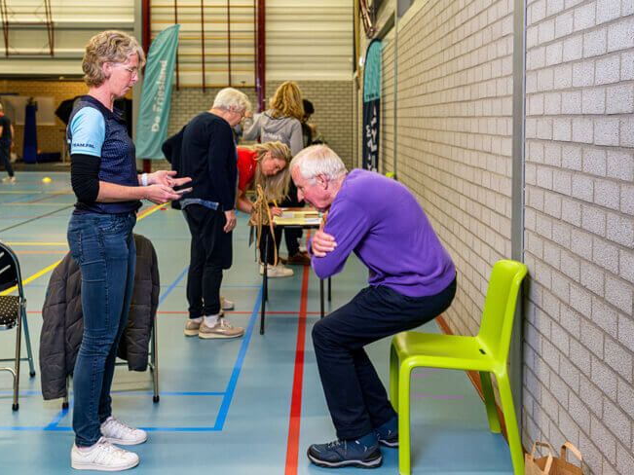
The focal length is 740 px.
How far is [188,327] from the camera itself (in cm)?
476

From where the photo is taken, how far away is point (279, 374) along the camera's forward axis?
13.2ft

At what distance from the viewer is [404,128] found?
270 inches

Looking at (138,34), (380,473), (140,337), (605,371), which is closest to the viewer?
(605,371)

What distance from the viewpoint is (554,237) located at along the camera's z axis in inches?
101

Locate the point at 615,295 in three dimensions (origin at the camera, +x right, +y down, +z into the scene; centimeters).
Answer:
(82, 16, 205)

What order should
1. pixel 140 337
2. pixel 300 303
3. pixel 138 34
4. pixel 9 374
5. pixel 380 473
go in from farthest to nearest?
pixel 138 34 > pixel 300 303 > pixel 9 374 > pixel 140 337 > pixel 380 473

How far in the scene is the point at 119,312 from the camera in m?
2.76

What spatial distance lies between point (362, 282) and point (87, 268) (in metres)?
3.97

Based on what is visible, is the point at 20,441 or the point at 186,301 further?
the point at 186,301

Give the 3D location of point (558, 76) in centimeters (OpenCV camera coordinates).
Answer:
(80, -54, 248)

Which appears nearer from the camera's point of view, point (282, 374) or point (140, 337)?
point (140, 337)

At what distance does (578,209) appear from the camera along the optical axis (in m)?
2.32

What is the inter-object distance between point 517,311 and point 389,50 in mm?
5644

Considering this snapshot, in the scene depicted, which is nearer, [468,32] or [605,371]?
[605,371]

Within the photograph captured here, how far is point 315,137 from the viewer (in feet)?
48.3

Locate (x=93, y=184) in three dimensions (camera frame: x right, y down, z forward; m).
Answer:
(-0.77, -0.18, 2.53)

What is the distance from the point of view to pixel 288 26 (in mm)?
14744

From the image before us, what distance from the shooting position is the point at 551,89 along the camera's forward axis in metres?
2.55

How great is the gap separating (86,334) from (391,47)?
585cm

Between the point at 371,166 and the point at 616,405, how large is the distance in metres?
7.30

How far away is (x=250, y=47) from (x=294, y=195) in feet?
28.6

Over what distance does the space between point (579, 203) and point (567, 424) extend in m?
0.74
